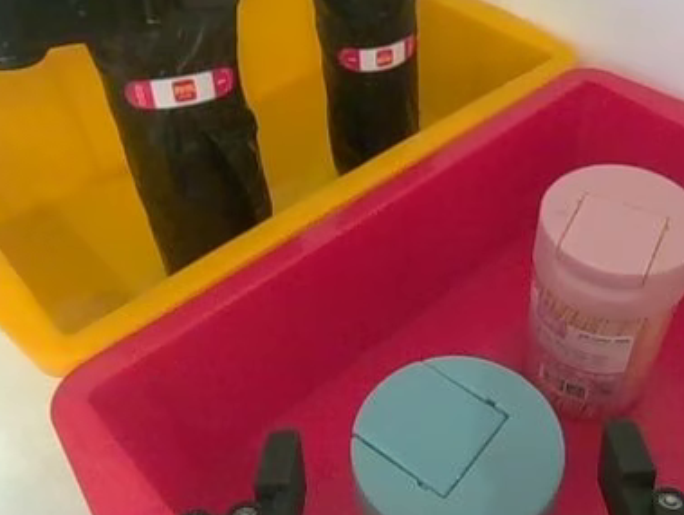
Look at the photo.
Along the camera's optical axis, how much farther is point x=109, y=295 than the teal-lidded jar at x=448, y=441? Round it. Say it as you would aloud.
Sixteen centimetres

Estimate depth: point x=134, y=506. Round it. Say it as you would aloud.
Seventeen centimetres

Estimate the distance from the camera to point x=461, y=44. Round it. Say it as you would aloud.
Thirty-four centimetres

